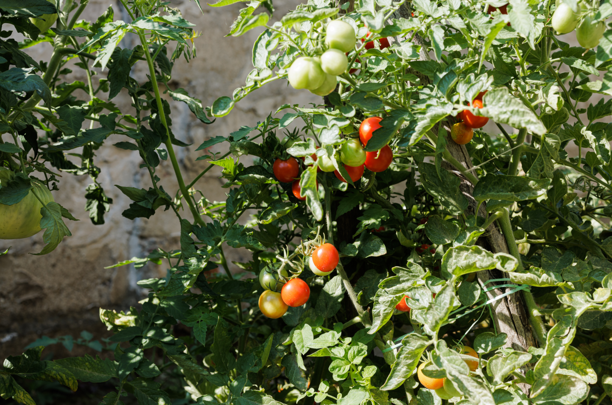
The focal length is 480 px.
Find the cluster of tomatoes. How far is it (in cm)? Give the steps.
Pixel: (295, 284)
Edge pixels: (259, 309), (337, 250)
Size in pixels = √((337 − 259)² + (309 − 250)²) = 98 px
Actual size ≈ 10.7 cm
Distance = focal length × actual size ÷ size in pixels = 480 × 10.7 ÷ 98 = 52.4 cm
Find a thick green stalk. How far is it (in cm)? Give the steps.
Pixel: (167, 134)
Edge pixels: (138, 31), (197, 222)
Size in pixels = √((197 − 138)² + (222 − 31)²) = 200 px
Actual size ≈ 27.2 cm
Distance = focal length × actual size ÷ size in pixels = 480 × 27.2 ÷ 200 = 65.3 cm
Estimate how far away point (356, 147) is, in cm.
47.1
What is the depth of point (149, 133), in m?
0.640
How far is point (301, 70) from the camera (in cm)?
39.5
